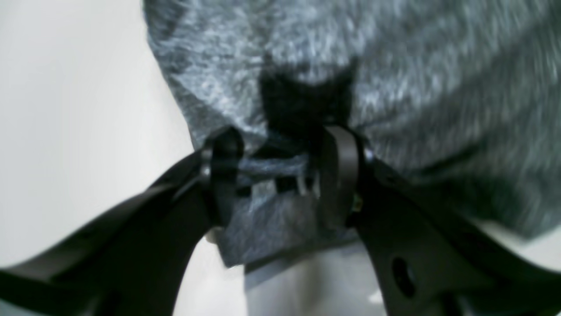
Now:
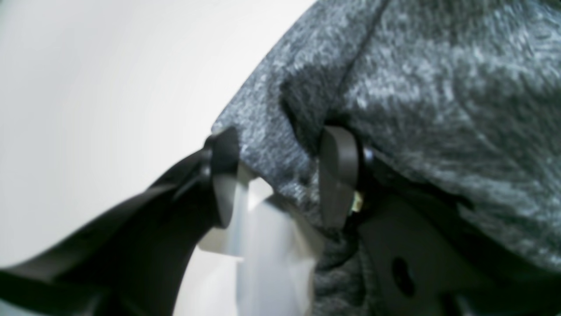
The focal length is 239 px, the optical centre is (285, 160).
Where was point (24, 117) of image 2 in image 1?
out of view
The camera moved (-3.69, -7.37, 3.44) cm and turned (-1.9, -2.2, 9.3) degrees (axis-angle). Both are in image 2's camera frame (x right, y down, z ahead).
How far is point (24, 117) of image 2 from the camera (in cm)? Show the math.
In image 1: out of view, so can't triangulate
Depth by eye ≈ 13.5 cm
